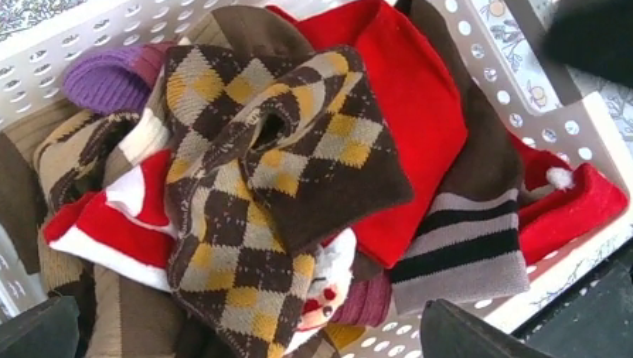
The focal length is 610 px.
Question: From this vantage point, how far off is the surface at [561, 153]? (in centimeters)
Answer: Somewhere near 34.1 cm.

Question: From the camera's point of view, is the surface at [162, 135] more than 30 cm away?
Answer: no

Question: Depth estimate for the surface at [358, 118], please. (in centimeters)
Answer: I'd estimate 29.3 cm.

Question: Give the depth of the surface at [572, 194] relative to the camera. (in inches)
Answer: Somewhere near 11.6 in.

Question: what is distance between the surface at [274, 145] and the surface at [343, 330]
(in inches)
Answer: Roughly 4.8 in in a straight line.

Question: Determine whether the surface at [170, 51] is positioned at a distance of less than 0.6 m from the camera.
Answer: yes

